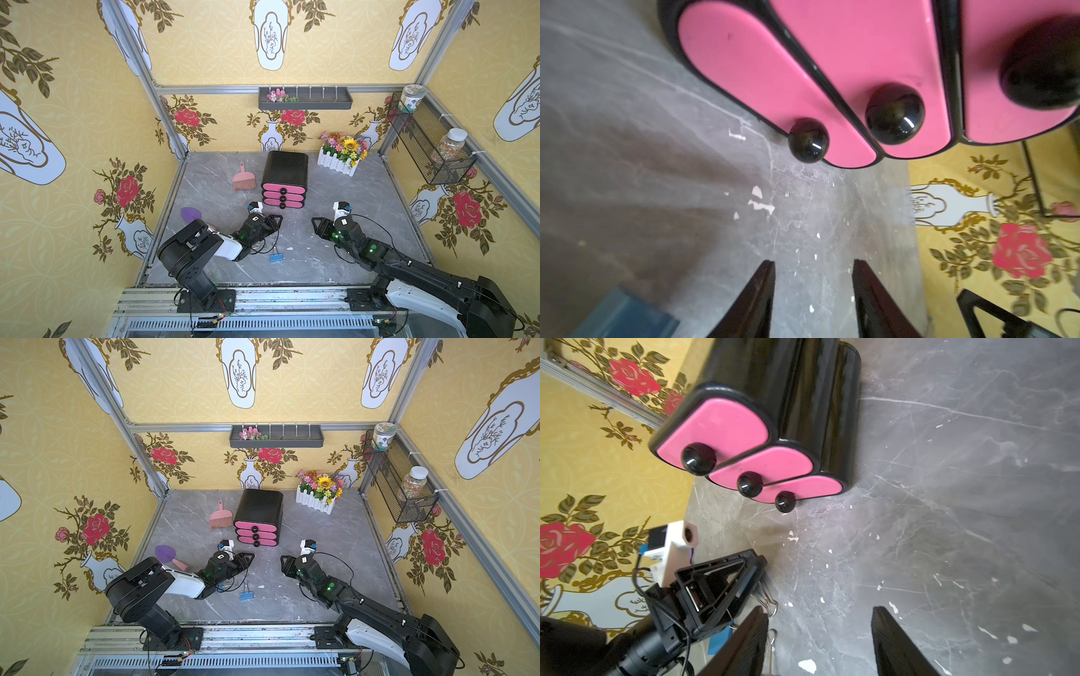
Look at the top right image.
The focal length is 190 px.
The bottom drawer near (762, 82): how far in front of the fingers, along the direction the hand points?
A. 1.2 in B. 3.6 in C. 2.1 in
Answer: C
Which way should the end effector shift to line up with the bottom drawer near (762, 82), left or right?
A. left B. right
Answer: A
